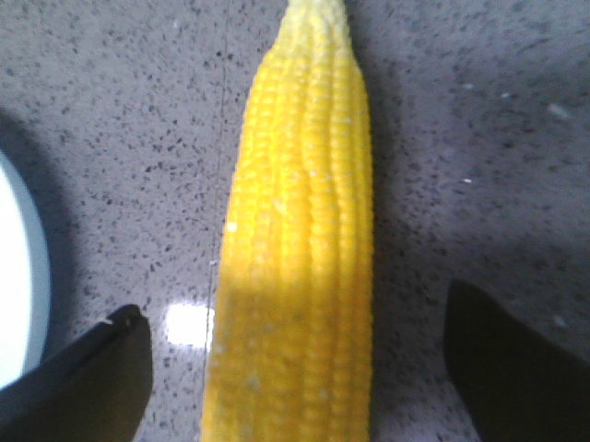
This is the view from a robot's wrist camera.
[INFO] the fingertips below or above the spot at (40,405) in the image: above
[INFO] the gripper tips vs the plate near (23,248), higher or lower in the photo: lower
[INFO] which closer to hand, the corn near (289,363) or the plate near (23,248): corn
